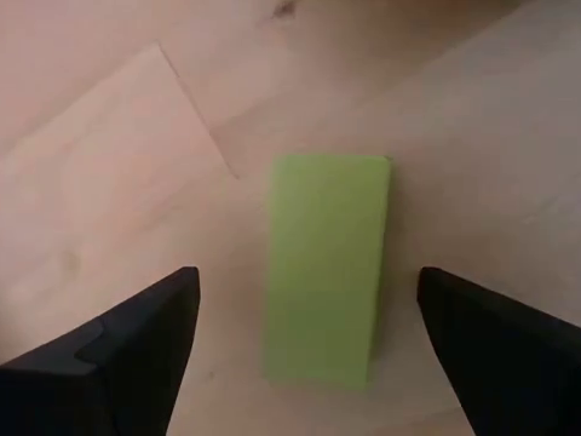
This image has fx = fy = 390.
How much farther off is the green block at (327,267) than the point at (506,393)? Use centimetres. 3.0 centimetres
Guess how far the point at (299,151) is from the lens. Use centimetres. 10.7 centimetres
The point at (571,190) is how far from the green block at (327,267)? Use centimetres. 6.4 centimetres
